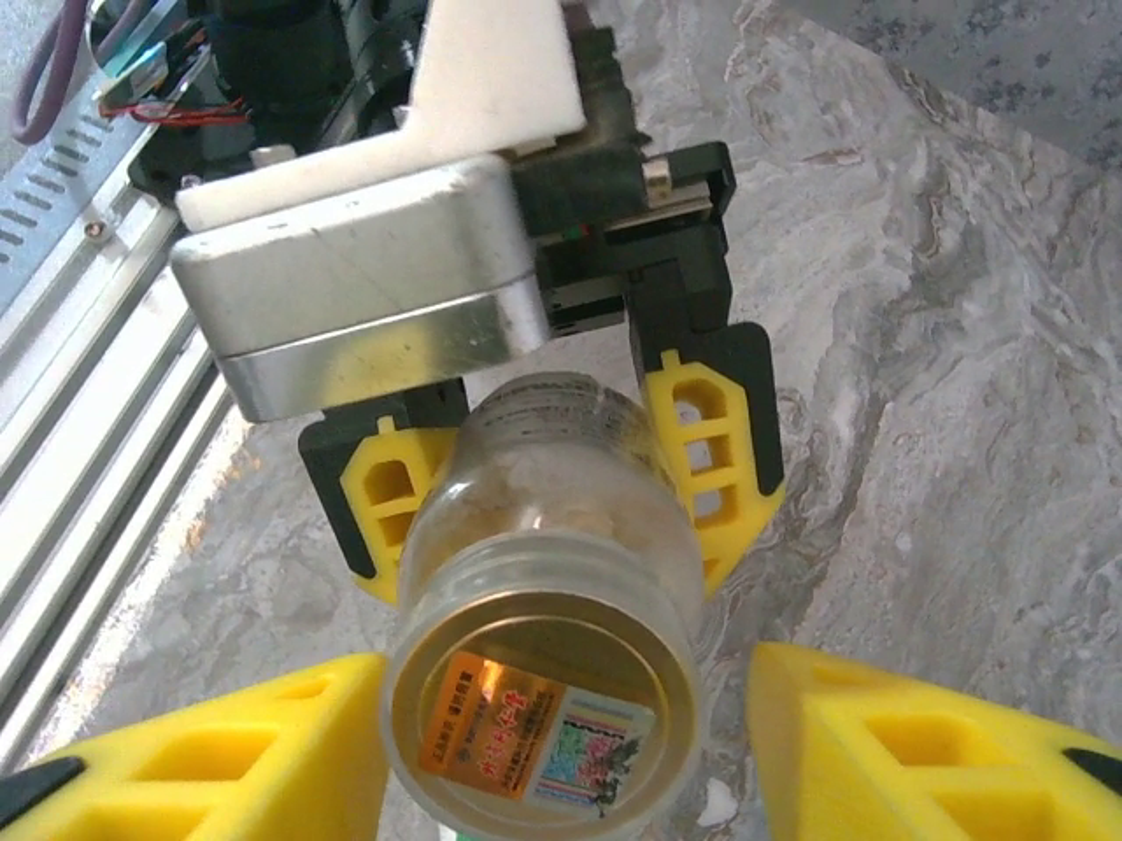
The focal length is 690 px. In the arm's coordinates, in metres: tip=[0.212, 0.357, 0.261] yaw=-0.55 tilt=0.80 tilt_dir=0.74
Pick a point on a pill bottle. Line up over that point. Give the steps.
Pill bottle: pixel (544, 705)
Where the gripper would land: (571, 680)
Offset right in the image: about -0.008 m
Offset up in the image: about -0.002 m
Image right, in the arm's axes = (cos(yaw), sin(yaw)) = (cos(-0.55), sin(-0.55)) = (0.853, -0.523)
Image up, in the arm's axes = (-sin(yaw), cos(yaw)) = (0.523, 0.853)
Move = offset right * image right + offset up * image up = -0.008 * (0.853, -0.523) + (-0.002) * (0.523, 0.853) = (-0.008, 0.002) m
Target = tip + move = (0.212, 0.357) + (-0.008, 0.002) = (0.204, 0.359) m
Length of the move = sqrt((-0.008)^2 + 0.002^2) = 0.008 m
Lined up already (within 0.02 m)? 0.008 < 0.02, so yes
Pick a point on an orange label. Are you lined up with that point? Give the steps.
Orange label: pixel (497, 710)
Where the gripper would land: (571, 680)
Offset right in the image: about -0.013 m
Offset up in the image: about -0.002 m
Image right, in the arm's axes = (cos(yaw), sin(yaw)) = (cos(-0.55), sin(-0.55)) = (0.853, -0.523)
Image up, in the arm's axes = (-sin(yaw), cos(yaw)) = (0.523, 0.853)
Move = offset right * image right + offset up * image up = -0.013 * (0.853, -0.523) + (-0.002) * (0.523, 0.853) = (-0.012, 0.005) m
Target = tip + move = (0.212, 0.357) + (-0.012, 0.005) = (0.200, 0.362) m
Length of the move = sqrt((-0.012)^2 + 0.005^2) = 0.013 m
Lined up (within 0.02 m)? 0.013 < 0.02, so yes
